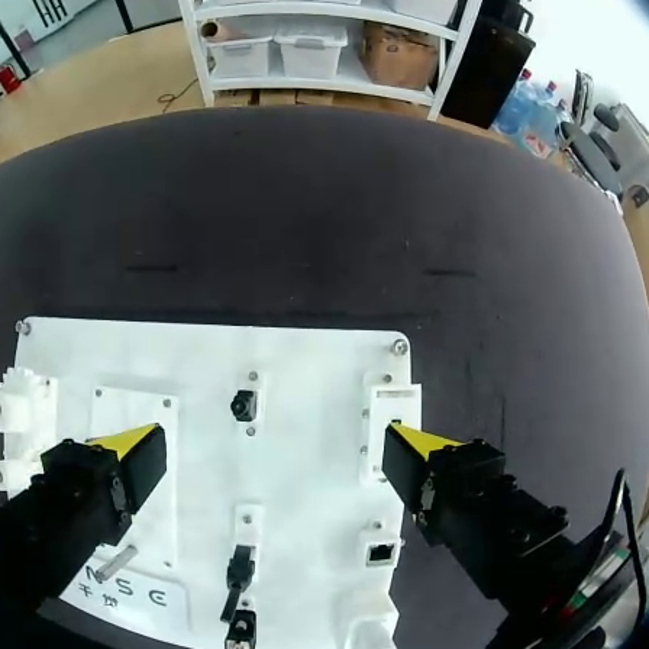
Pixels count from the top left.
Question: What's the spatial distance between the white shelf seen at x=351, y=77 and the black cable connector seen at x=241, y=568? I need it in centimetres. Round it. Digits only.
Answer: 149

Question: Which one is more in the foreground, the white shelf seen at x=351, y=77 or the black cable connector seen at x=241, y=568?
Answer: black cable connector

